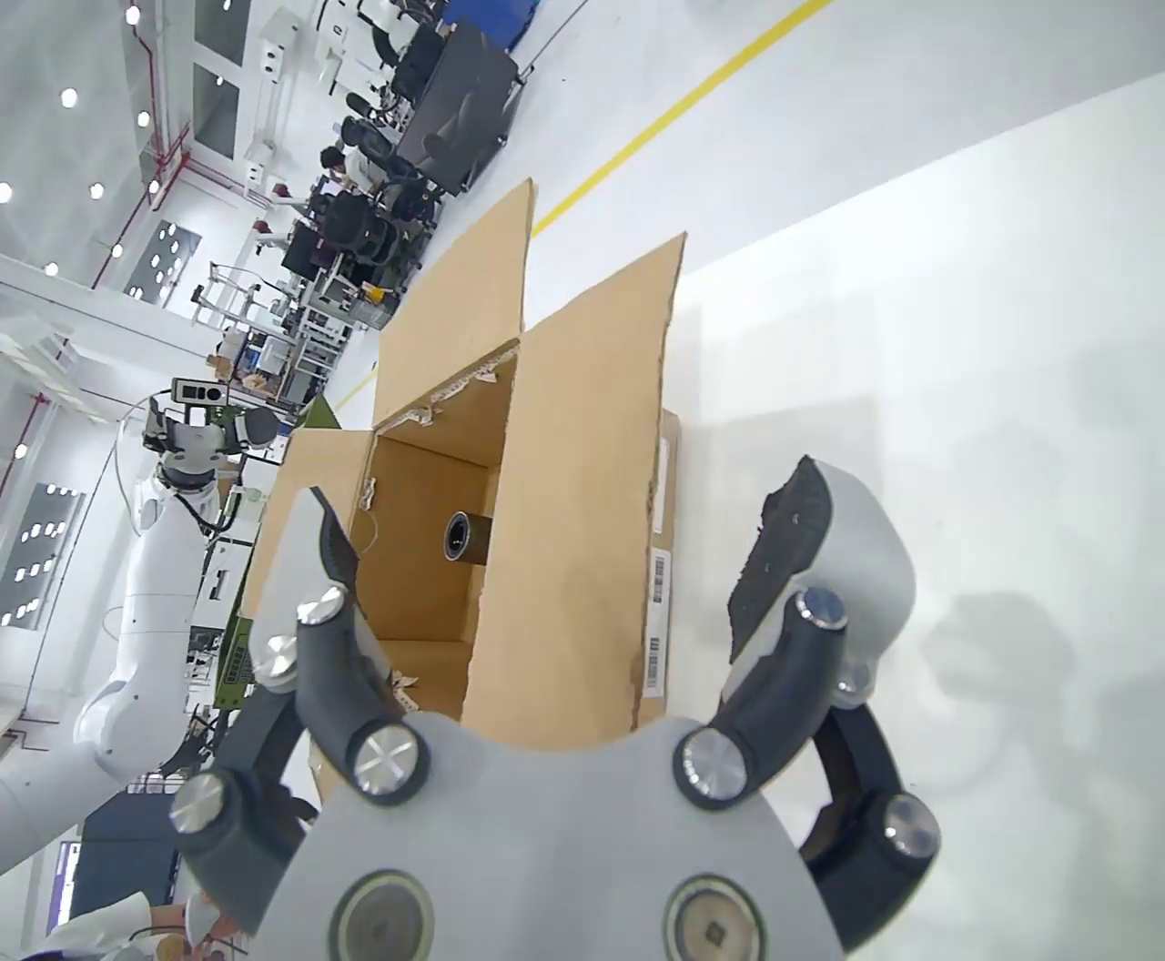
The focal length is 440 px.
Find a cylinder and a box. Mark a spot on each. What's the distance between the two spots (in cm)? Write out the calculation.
Cylinder: at (460, 538), depth ≈ 45.4 cm
Box: at (584, 457), depth ≈ 17.5 cm
Difference in the image plane ≈ 14.2 cm
Depth difference = 45.4 - 17.5 = 27.9 cm
Distance = √(difference in the image plane² + depth difference²) = √(14.2² + 27.9²) = 31.3 cm
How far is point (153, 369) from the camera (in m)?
4.680
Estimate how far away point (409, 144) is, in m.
2.752
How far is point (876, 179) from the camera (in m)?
0.905
